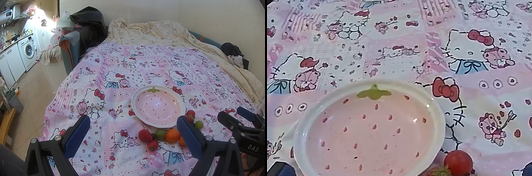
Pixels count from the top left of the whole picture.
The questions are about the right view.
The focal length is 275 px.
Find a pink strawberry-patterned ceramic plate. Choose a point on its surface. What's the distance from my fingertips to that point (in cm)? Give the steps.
Where the fingertips would meet: pixel (411, 161), depth ≈ 12.9 cm
Pink strawberry-patterned ceramic plate: pixel (313, 152), depth ≈ 34.2 cm
Ahead = object depth - fingertip depth = 34.2 - 12.9 = 21.3 cm
Right of the fingertips ≈ -12.8 cm
Down from the fingertips ≈ 5.2 cm
Total distance = √(ahead² + right² + down²) = √(21.3² + (-12.8)² + 5.2²) = 25.4 cm
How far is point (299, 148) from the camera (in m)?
0.330
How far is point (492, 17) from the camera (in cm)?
55.2
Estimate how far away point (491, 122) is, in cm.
34.9
